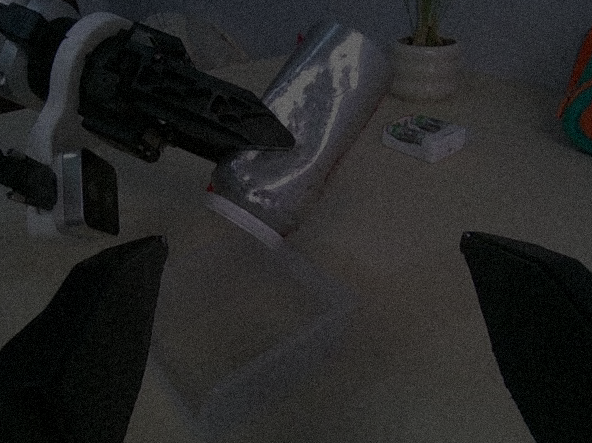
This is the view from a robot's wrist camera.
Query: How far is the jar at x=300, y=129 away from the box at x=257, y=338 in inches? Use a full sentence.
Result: The real-world distance between the jar at x=300, y=129 and the box at x=257, y=338 is approximately 5.7 inches.
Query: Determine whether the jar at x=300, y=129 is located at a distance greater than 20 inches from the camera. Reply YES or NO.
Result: NO
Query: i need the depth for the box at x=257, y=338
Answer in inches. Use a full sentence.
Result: The z-distance from the camera to the box at x=257, y=338 is 11.1 inches.
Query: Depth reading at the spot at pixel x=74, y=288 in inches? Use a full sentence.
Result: The distance from the camera to the spot at pixel x=74, y=288 is 2.7 inches.
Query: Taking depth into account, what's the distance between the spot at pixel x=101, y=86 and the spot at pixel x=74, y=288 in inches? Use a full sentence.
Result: Measured in 3D, the distance from the spot at pixel x=101, y=86 to the spot at pixel x=74, y=288 is 6.0 inches.
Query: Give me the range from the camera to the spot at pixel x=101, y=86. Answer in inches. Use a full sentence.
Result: Measured from the camera, the spot at pixel x=101, y=86 is 7.6 inches away.
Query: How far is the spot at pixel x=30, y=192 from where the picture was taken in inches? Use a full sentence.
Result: Along the camera's viewing axis, the spot at pixel x=30, y=192 is 7.2 inches out.
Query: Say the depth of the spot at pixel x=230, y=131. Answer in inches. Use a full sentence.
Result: Judging by eye, the spot at pixel x=230, y=131 is 7.6 inches from the camera.
